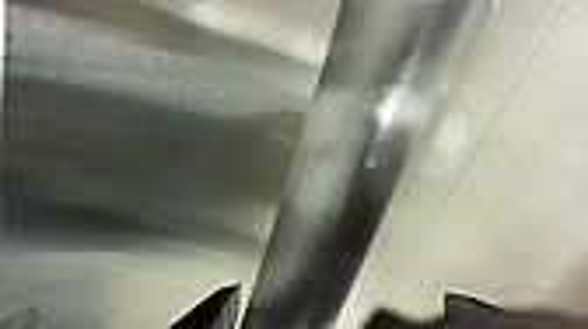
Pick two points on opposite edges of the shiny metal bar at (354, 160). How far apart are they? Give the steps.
Physical size ≈ 3.8 cm
Endpoints: (301, 138), (398, 179)
Apparent size = sqrt((398 - 301)^2 + (179 - 138)^2) = 105 px
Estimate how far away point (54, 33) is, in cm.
16.6
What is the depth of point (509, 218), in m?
0.725
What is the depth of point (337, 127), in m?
0.105
